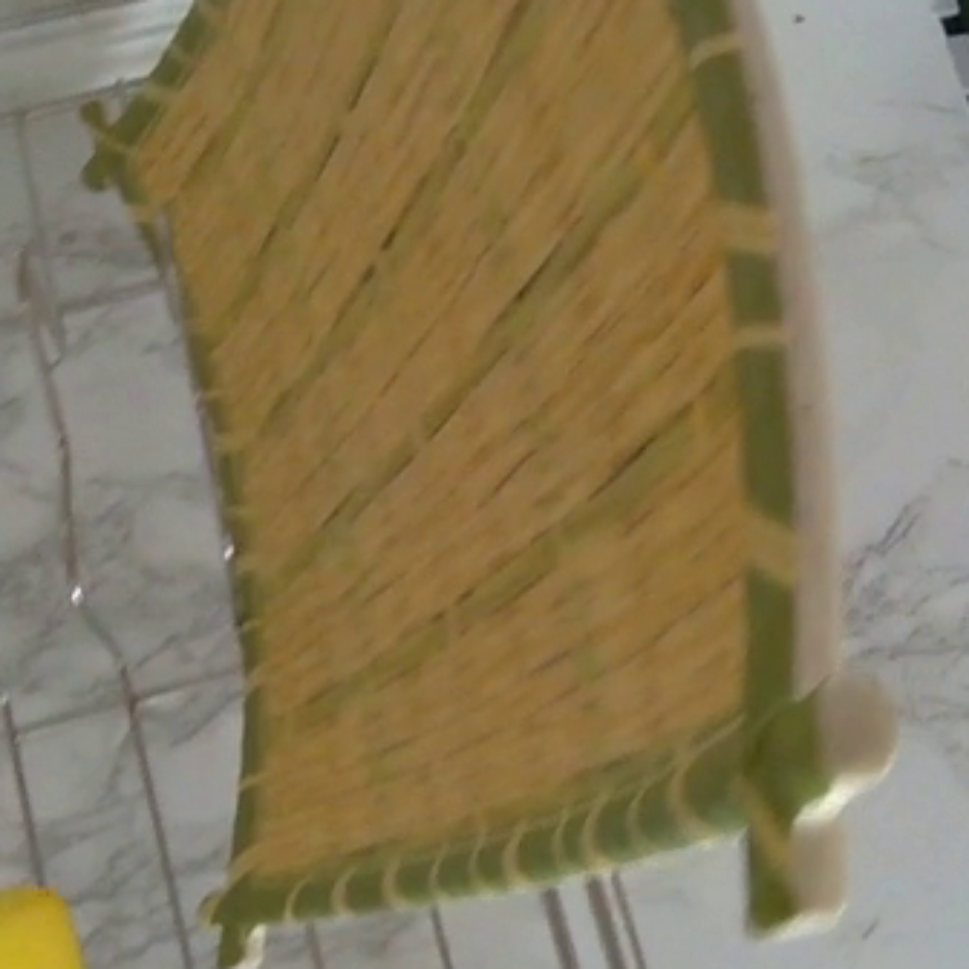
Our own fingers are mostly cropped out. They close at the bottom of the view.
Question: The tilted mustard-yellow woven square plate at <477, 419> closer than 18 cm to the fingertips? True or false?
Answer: True.

